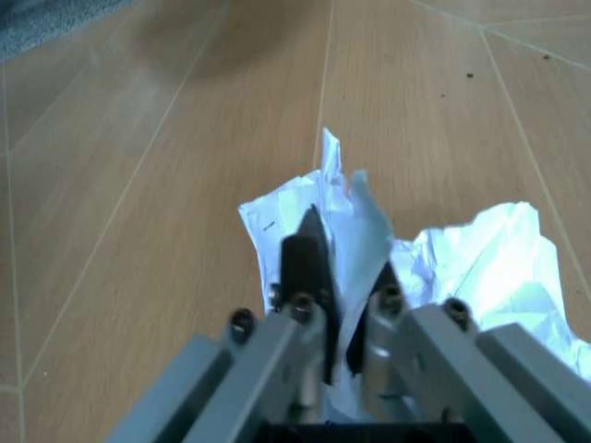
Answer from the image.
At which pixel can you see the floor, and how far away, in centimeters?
(139, 185), 23.7 centimetres
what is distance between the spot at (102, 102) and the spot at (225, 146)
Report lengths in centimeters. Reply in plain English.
It comes to 15.5 centimetres.
